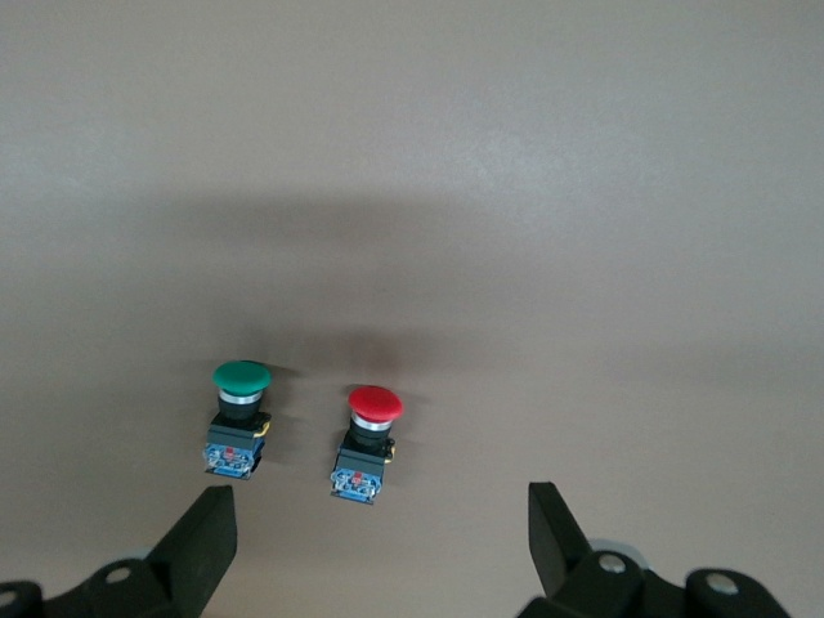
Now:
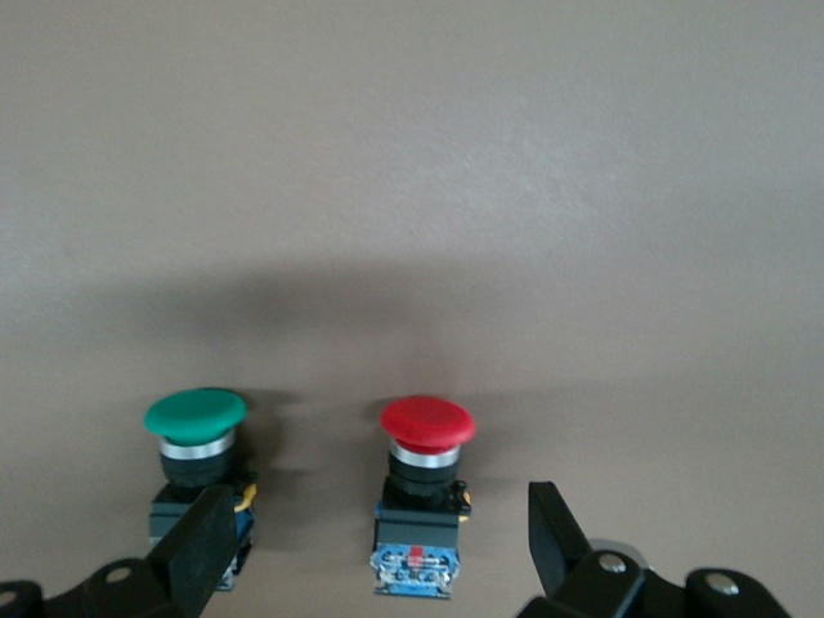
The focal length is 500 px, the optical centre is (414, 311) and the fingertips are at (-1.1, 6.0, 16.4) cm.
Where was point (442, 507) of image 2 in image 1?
[376, 453]
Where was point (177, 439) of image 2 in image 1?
[229, 391]
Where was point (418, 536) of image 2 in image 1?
[360, 467]
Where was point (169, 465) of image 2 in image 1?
[222, 404]
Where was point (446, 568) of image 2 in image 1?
[373, 487]
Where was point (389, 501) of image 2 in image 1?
[347, 444]
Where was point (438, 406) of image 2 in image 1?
[384, 394]
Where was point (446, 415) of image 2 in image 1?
[387, 401]
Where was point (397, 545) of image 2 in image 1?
[347, 469]
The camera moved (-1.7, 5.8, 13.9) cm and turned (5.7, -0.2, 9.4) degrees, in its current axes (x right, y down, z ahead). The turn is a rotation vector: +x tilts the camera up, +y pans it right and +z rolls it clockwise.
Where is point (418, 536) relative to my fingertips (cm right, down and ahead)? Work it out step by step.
In image 1: (360, 467)
Lens distortion: small
Corrected for the turn = (360, 467) rotated by (-5.7, 0.2, -9.4) degrees = (391, 530)
Parallax in x = 391 - 418 = -27 px
Pixels from centre = 391 - 414 = -23 px
Depth = (focal length * move right - pixels from centre * move ahead) / parallax = (500 * (-1.7) - (-23) * 13.9) / (-27) = (-850 - (-319.7)) / (-27) = -530.3 / (-27) = 19.6 cm
Right of the camera = (x - centre x) * depth / focal length = (418 - 414) * 19.6 / 500 = 0.2 cm
Down from the camera = (y - centre y) * depth / focal length = (536 - 311) * 19.6 / 500 = 8.8 cm
From the fingertips = (right, down, depth) - fingertips = (0.2, 8.8, 19.6) - (-1.1, 6.0, 16.4) = (1.3, 2.8, 3.2) cm
Would the fingertips close on that exact spot? no
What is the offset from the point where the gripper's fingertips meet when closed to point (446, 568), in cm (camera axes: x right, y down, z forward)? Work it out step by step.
In image 1: (373, 487)
Lens distortion: small
Corrected for the turn = (373, 487) rotated by (-5.7, 0.2, -9.4) degrees = (408, 549)
Parallax in x = 408 - 446 = -38 px
Pixels from centre = 408 - 414 = -6 px
Depth = (focal length * move right - pixels from centre * move ahead) / parallax = (500 * (-1.7) - (-6) * 13.9) / (-38) = (-850 - (-83.4)) / (-38) = -766.6 / (-38) = 20.2 cm
Right of the camera = (x - centre x) * depth / focal length = (446 - 414) * 20.2 / 500 = 1.3 cm
Down from the camera = (y - centre y) * depth / focal length = (568 - 311) * 20.2 / 500 = 10.4 cm
From the fingertips = (right, down, depth) - fingertips = (1.3, 10.4, 20.2) - (-1.1, 6.0, 16.4) = (2.4, 4.4, 3.8) cm
Would the fingertips close on that exact spot? no
